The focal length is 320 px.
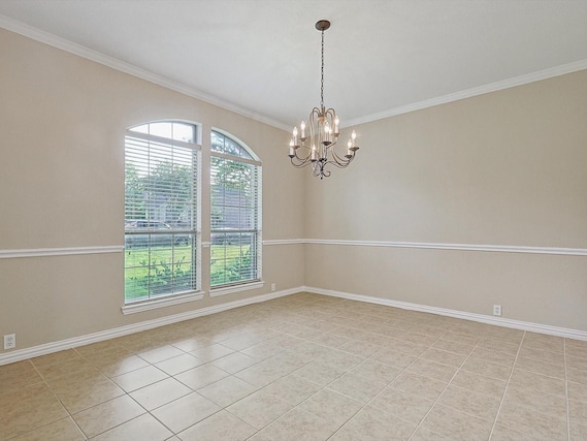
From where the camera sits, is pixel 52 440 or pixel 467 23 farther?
pixel 467 23

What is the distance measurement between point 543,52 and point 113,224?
15.9ft

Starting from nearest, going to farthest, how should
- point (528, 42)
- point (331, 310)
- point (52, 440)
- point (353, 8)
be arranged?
1. point (52, 440)
2. point (353, 8)
3. point (528, 42)
4. point (331, 310)

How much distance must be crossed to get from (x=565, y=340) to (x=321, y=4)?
412cm

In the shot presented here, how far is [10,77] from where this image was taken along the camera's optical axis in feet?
9.08

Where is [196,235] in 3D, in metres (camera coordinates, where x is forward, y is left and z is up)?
(4.24, 1.32, -0.21)

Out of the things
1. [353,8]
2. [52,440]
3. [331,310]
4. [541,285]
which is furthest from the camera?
[331,310]

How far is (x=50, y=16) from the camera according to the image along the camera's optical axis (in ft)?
8.79

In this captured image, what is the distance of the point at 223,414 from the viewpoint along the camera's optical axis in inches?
80.2

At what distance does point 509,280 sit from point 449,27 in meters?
2.92

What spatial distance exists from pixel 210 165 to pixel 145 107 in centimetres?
107

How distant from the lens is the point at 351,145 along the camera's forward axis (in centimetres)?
288

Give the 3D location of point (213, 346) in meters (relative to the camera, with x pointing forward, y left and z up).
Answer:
(3.18, 0.82, -1.27)

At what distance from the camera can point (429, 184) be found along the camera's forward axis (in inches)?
178

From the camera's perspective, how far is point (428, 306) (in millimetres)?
4486

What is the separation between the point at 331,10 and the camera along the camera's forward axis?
261 cm

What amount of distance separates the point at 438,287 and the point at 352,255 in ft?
4.64

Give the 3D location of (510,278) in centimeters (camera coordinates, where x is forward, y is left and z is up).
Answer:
(386, -262, -70)

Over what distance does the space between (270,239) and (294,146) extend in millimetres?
2599

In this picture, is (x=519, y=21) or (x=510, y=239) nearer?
(x=519, y=21)

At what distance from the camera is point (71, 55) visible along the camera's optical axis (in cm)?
311

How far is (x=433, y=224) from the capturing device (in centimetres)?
447
